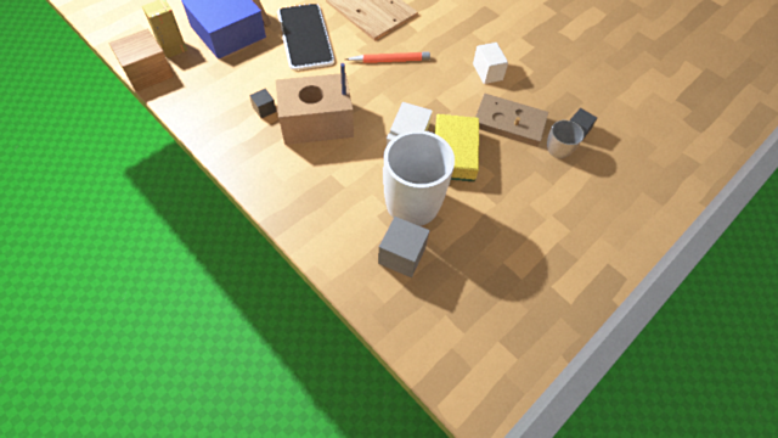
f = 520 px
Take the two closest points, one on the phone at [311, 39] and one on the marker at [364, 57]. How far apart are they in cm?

1.6 cm

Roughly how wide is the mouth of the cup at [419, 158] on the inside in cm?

8.0 cm

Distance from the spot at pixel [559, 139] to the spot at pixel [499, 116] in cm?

10.0 cm

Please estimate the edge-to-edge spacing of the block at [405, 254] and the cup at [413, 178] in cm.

1.5 cm

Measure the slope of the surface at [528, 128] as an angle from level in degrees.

0 degrees

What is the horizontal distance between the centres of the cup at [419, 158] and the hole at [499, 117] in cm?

20.5 cm

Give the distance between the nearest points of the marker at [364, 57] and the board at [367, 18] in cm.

4.2 cm

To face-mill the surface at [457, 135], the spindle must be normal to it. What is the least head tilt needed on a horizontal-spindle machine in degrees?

90 degrees

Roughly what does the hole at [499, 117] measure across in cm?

2.2 cm

